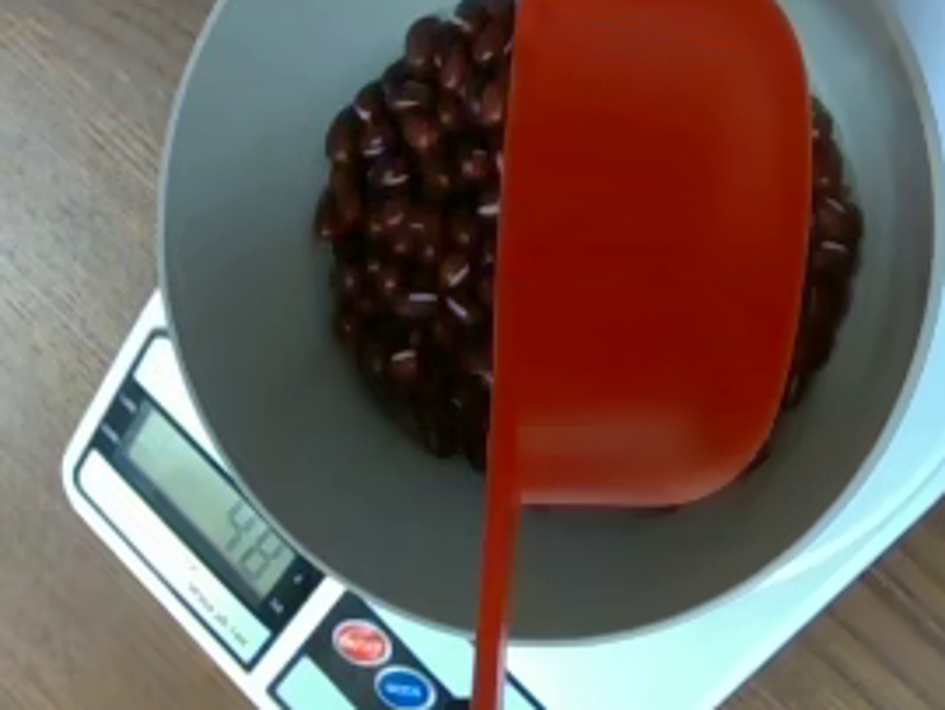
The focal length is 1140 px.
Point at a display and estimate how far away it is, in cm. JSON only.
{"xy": [166, 459], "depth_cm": 27.2}
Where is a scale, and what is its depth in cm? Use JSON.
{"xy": [348, 669], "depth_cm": 26.3}
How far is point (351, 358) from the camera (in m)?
0.206
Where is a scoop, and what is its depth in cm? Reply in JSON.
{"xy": [610, 260], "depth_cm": 9.1}
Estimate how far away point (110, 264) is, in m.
0.292
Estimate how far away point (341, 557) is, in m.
0.183
